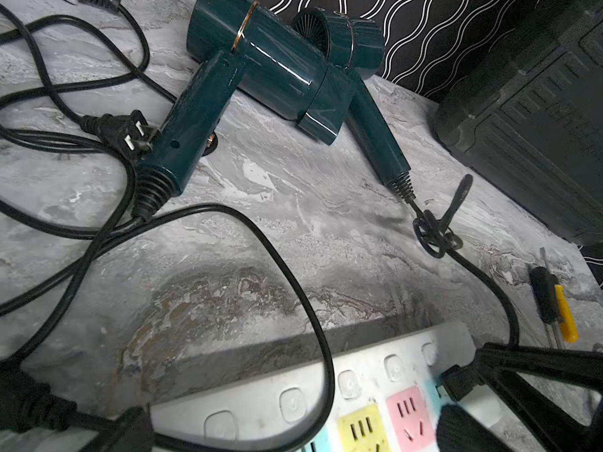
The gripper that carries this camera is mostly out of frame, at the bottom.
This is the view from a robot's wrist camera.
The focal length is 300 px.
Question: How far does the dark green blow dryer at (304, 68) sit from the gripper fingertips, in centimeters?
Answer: 27.3 centimeters

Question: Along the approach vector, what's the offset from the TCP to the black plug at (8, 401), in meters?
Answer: 0.024 meters

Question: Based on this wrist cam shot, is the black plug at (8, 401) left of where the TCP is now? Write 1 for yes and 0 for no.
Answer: 1

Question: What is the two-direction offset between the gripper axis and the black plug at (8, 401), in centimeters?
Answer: left by 12.0 centimeters; down by 2.2 centimeters

